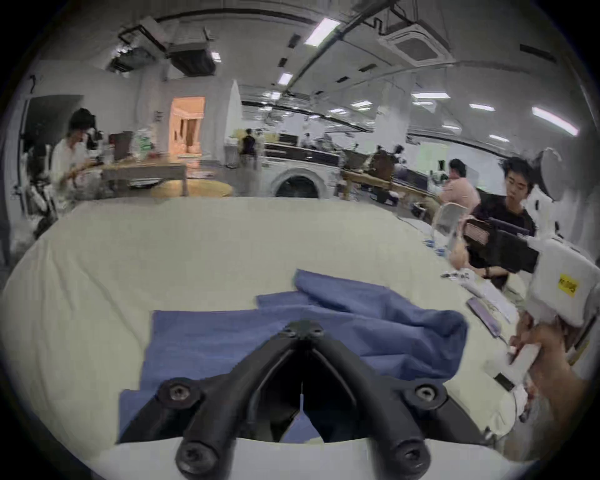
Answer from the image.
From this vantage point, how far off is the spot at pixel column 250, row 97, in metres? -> 5.48 m.
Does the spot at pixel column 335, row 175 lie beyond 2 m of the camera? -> No.
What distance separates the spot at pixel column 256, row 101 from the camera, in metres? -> 5.65 m.
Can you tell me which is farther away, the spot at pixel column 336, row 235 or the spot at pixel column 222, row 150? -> The spot at pixel column 222, row 150.
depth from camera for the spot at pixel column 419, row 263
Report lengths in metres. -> 0.52 m.
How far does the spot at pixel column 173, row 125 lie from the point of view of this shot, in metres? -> 4.06 m.
